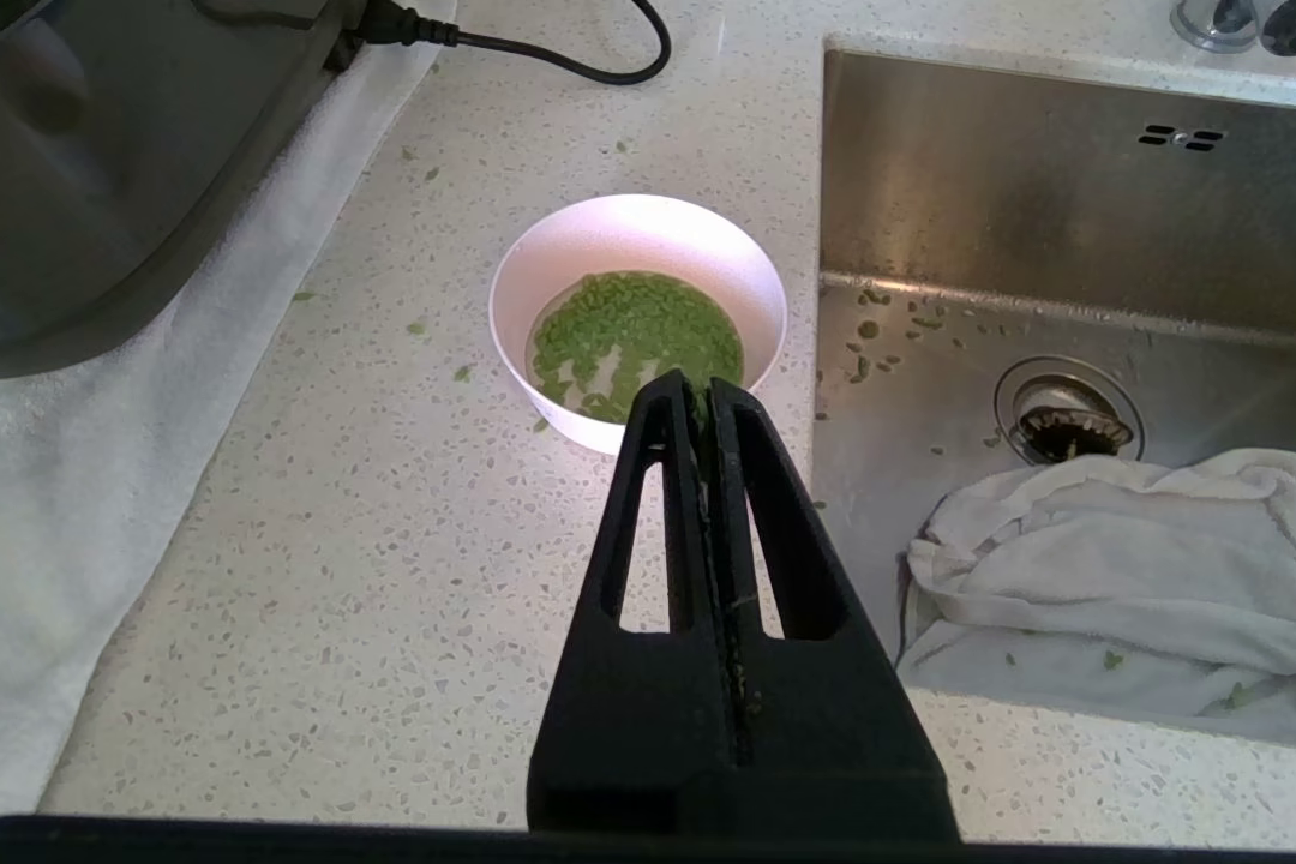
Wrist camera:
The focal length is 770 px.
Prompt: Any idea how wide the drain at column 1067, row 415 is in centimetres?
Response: 11.4 centimeters

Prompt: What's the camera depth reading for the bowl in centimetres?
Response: 33.6 centimeters

